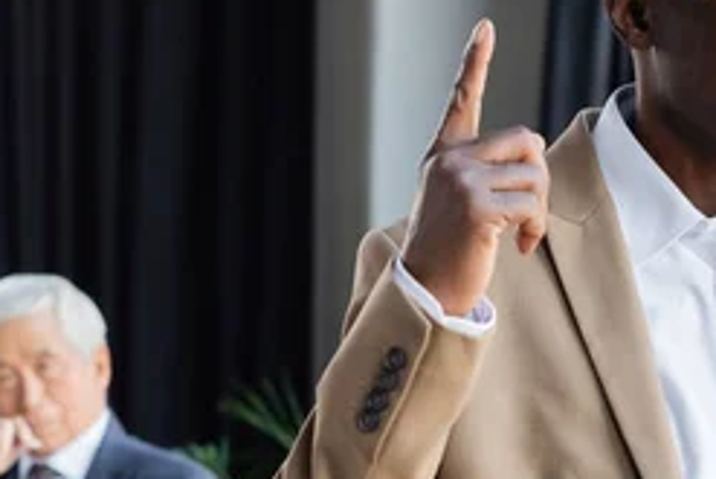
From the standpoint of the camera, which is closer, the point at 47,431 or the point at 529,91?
the point at 47,431

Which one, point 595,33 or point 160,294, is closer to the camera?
point 595,33

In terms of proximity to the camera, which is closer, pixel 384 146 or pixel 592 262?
pixel 592 262

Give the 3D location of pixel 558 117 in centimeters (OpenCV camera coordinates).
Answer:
(33, -20, 324)

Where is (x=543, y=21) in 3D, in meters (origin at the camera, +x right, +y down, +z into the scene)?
(0.36, -0.42, 3.81)

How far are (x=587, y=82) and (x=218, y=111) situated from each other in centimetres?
181

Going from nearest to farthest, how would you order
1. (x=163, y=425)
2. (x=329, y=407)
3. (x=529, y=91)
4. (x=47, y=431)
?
(x=329, y=407) → (x=47, y=431) → (x=529, y=91) → (x=163, y=425)

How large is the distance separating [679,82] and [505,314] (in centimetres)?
20

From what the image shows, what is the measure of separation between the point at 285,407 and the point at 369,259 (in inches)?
132

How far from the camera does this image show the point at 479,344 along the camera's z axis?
1241 millimetres

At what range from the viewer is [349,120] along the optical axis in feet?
13.9

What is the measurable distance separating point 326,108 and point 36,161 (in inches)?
30.5

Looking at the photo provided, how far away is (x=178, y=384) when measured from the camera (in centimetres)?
481

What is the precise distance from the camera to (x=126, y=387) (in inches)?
188

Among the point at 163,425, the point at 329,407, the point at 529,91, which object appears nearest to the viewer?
the point at 329,407

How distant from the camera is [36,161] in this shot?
4.82 meters

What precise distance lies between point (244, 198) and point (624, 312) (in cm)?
352

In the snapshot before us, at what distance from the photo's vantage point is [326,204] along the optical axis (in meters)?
4.51

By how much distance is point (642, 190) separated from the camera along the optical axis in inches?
55.9

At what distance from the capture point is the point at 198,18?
15.8ft

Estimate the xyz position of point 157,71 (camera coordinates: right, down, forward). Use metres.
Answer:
(-0.49, -0.41, 4.77)

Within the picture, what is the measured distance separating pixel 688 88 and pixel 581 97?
6.07ft

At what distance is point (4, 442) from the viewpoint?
282cm
